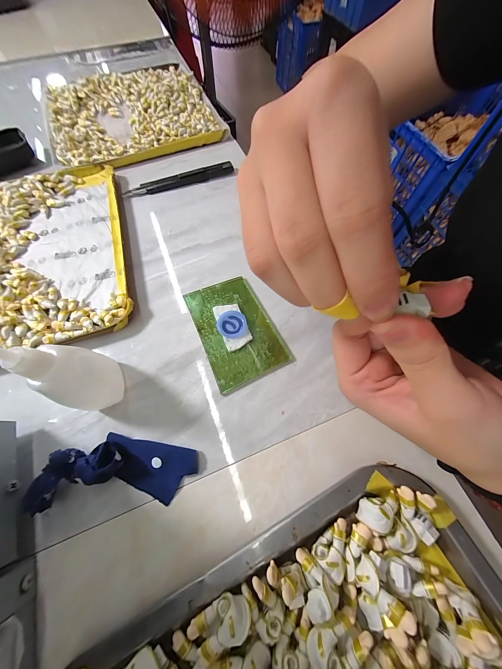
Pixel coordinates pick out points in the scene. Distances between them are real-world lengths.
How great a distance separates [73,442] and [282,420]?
167mm

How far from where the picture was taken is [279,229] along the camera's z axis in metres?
0.080

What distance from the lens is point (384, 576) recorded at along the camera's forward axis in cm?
12.4

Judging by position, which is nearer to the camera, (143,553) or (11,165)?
(143,553)

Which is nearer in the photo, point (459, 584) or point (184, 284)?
point (459, 584)

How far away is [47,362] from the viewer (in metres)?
0.128

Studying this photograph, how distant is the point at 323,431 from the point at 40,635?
217 millimetres

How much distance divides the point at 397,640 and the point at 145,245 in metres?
0.351

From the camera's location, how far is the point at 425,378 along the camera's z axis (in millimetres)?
95

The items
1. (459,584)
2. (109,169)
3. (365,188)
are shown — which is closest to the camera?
(365,188)

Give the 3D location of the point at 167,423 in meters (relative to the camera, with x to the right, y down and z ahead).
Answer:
(-0.068, 0.072, 0.180)

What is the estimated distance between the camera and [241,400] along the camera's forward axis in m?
0.187

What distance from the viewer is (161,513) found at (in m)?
0.157

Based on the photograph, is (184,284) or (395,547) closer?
(395,547)

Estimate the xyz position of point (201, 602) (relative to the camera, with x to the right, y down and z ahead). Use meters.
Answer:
(-0.029, 0.153, 0.126)

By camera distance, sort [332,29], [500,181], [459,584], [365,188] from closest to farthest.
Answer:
[365,188], [459,584], [500,181], [332,29]

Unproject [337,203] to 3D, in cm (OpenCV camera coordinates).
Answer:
(2.7, -4.1, 6.9)

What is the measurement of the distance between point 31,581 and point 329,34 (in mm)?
2408

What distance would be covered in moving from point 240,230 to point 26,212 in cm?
25.4

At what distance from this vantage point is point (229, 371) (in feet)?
0.634

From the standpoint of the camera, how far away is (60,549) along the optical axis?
0.491ft

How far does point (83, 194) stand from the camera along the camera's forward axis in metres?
0.278

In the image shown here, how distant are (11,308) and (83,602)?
0.767 feet
